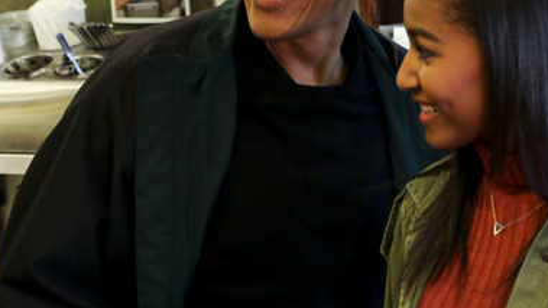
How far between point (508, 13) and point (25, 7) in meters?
2.72

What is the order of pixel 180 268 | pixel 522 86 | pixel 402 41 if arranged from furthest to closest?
pixel 402 41 > pixel 180 268 > pixel 522 86

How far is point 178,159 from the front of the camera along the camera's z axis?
1.87 m

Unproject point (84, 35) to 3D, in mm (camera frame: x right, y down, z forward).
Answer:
(-576, -361, 3641)

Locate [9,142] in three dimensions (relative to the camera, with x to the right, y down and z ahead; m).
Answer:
(-0.75, -0.03, 3.40)

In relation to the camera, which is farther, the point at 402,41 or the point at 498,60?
the point at 402,41

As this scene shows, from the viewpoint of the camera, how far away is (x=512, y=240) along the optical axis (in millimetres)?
1602

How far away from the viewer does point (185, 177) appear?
73.8 inches

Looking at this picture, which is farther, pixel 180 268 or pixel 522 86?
pixel 180 268

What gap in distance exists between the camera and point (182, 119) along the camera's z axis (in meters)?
1.88

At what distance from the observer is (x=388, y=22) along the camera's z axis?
343 cm

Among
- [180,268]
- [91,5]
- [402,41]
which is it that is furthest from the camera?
[91,5]

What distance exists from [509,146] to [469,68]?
11 cm

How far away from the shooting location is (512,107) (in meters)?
1.52

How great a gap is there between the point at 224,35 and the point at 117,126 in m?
0.24

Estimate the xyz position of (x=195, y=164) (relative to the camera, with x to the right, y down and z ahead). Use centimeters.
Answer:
(-12, 2, 189)

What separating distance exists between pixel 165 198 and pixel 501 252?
523 mm

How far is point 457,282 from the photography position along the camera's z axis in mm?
1626

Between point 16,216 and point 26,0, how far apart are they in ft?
7.13

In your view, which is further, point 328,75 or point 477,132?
point 328,75

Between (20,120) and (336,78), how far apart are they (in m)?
1.55

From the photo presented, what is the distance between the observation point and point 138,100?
1.87m

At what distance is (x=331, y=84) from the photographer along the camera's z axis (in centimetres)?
205
